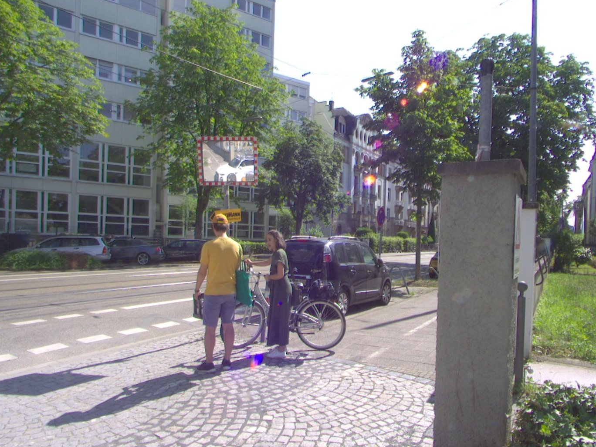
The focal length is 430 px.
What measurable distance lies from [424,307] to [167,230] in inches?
1248

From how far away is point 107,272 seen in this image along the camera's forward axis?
17.4 metres

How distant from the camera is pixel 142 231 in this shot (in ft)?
110

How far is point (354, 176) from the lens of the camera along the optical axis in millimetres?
63256

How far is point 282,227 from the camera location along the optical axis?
4773cm

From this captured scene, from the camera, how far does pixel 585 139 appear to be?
2976 cm

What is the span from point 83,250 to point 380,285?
15806 millimetres

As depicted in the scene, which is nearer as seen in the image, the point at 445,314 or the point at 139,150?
the point at 445,314

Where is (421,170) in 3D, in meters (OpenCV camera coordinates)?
(4.56, -1.88, 15.76)

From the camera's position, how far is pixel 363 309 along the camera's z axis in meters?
10.2

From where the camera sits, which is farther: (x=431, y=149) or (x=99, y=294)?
(x=431, y=149)

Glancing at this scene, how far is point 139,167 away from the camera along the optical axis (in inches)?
1314

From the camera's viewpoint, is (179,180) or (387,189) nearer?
(179,180)

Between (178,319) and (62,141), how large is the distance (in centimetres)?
1772

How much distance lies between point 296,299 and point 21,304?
6728 millimetres

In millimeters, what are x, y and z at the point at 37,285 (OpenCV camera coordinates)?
(-7472, 1710, 12434)

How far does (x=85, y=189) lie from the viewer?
31.4m

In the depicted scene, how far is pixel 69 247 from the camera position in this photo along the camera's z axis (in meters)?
20.5

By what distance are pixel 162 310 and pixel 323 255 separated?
358 centimetres

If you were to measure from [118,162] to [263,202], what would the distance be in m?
12.0

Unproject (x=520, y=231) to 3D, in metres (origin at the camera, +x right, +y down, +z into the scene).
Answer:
(1.33, 0.05, 2.52)

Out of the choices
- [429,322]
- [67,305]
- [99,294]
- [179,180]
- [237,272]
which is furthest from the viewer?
[179,180]

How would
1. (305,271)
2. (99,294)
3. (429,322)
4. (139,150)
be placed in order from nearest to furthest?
1. (429,322)
2. (305,271)
3. (99,294)
4. (139,150)
